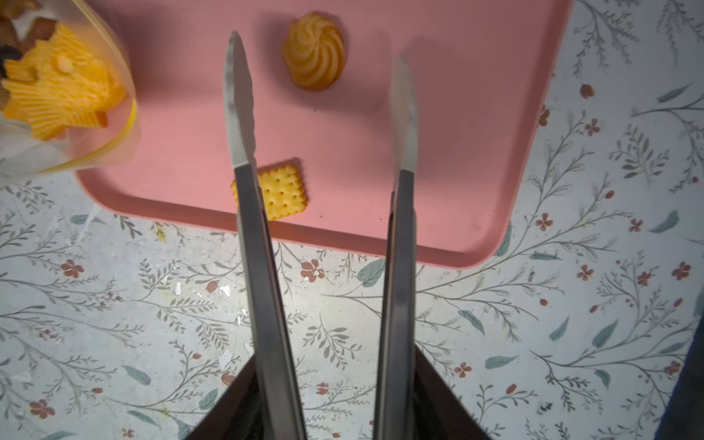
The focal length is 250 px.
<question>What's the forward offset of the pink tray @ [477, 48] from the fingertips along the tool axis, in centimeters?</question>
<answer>14.0 centimeters.</answer>
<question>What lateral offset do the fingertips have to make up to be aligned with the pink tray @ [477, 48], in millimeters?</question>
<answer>Right 93 millimeters.</answer>
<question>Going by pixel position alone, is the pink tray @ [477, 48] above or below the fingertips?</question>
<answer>Above.</answer>
